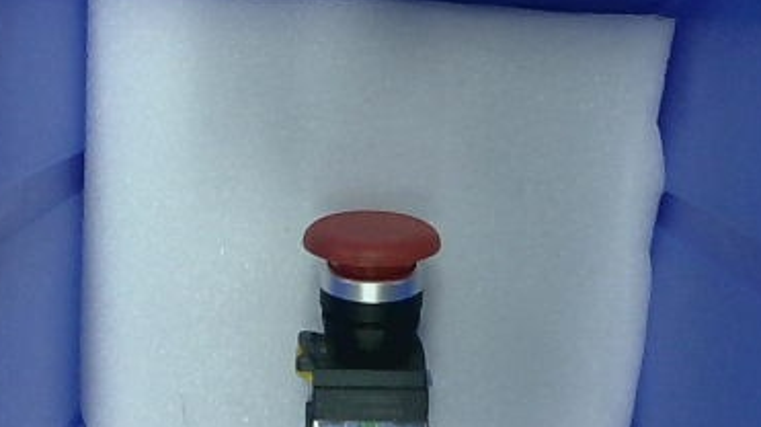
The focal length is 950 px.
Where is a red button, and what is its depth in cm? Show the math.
Pixel: (370, 245)
Edge pixels: (306, 246), (439, 246)
Size in pixels = 439 − 306 = 133 px
True size ≈ 3.6 cm
Distance from the camera = focal length × true size / size in pixels = 950 × 3.6 / 133 = 25.7 cm
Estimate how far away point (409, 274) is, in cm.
26.0
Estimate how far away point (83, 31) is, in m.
0.270
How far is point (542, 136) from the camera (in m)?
0.283
